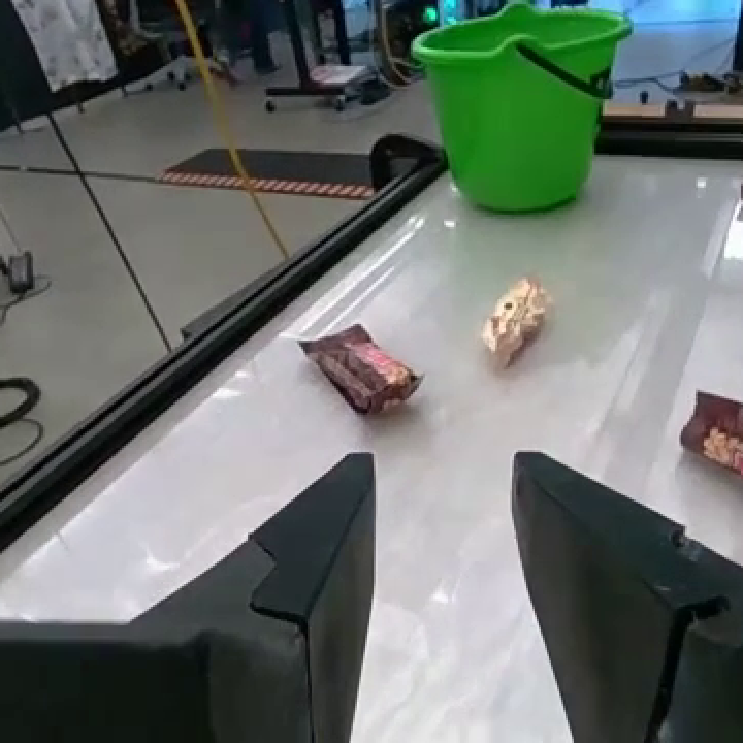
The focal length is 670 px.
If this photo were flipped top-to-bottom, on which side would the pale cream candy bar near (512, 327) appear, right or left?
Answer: right
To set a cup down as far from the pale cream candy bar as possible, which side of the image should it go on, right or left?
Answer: left
